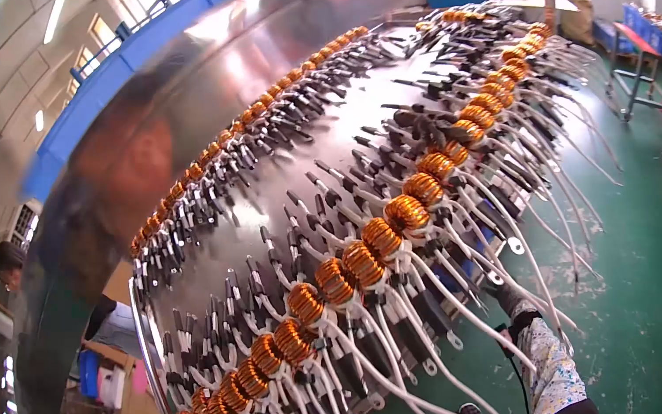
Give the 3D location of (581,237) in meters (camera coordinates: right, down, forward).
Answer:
(1.356, 0.153, 0.990)

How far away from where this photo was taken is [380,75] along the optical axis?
81.9 cm

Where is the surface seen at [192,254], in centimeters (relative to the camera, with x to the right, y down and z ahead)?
(-40.1, 13.2, 69.9)

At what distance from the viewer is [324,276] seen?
371mm

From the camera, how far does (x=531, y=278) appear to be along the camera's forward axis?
990 mm

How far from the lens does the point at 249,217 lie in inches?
27.55

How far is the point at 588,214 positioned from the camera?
971 mm

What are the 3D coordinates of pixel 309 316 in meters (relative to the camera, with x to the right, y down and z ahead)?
(-0.033, 0.154, 0.361)

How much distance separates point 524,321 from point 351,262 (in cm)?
35.6

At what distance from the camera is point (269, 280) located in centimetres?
50.8

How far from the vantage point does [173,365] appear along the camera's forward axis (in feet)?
1.471

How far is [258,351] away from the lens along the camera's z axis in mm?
349

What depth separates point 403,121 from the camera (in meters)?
0.505
